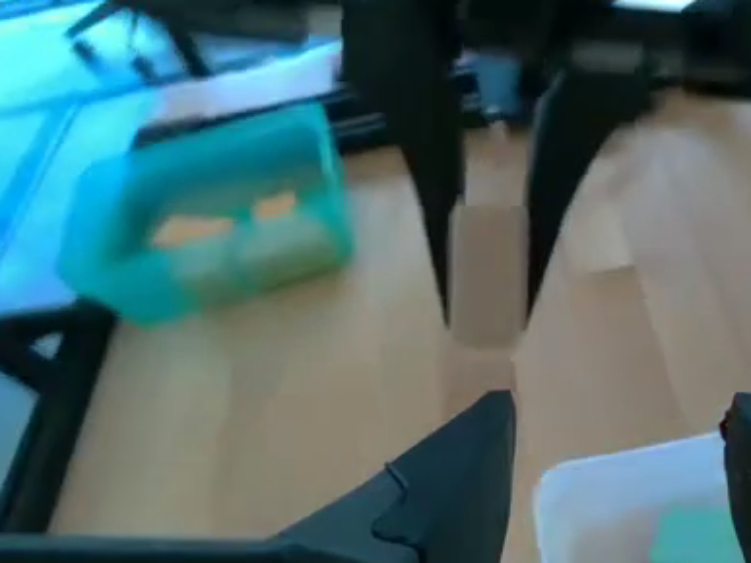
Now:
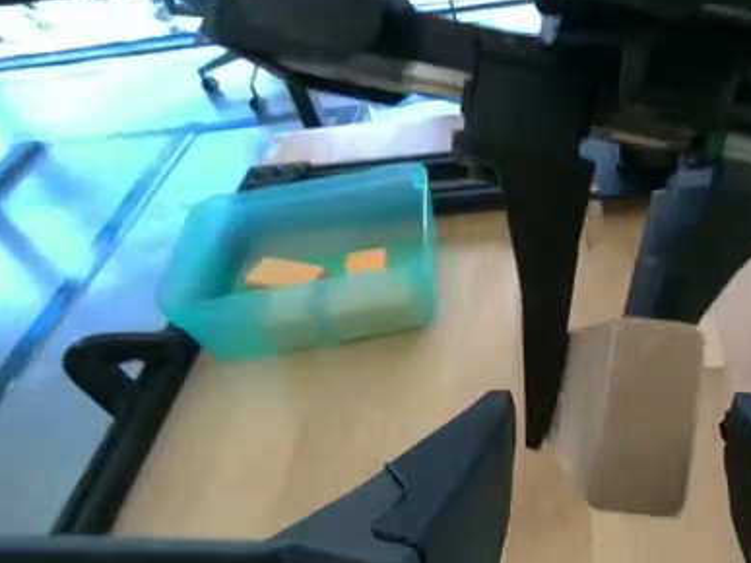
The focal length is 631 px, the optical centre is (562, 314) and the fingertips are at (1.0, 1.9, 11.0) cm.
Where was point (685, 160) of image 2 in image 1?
[550, 68]
